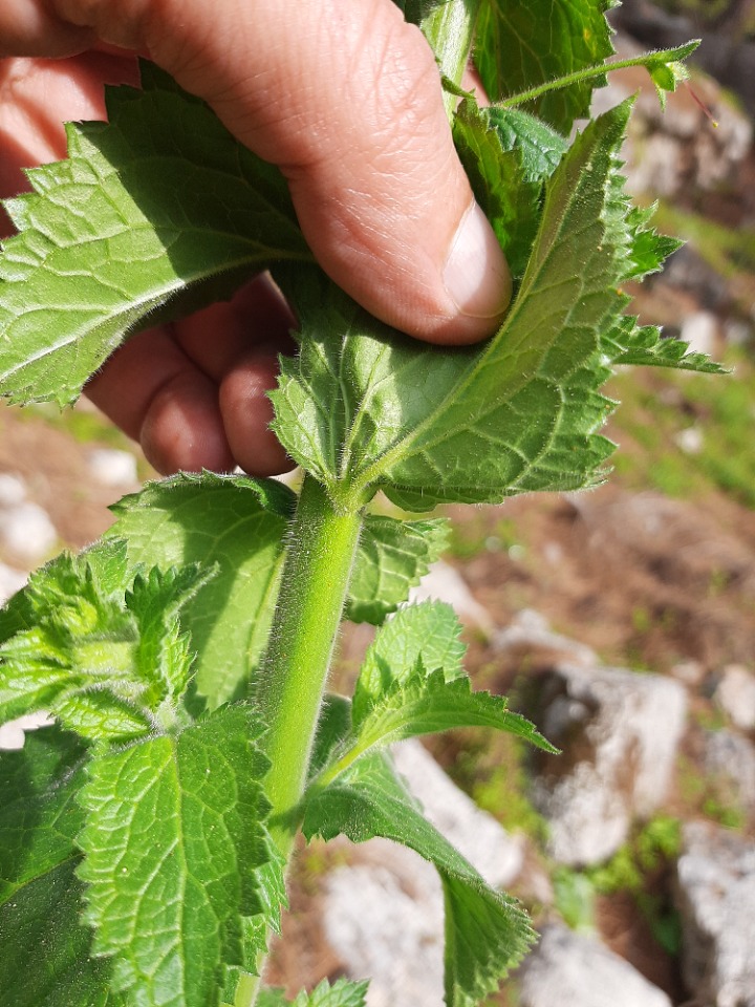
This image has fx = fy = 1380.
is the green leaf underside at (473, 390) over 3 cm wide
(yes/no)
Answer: Yes
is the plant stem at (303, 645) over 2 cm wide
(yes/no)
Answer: No
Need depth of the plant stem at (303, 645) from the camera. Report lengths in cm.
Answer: Approx. 17.8 cm
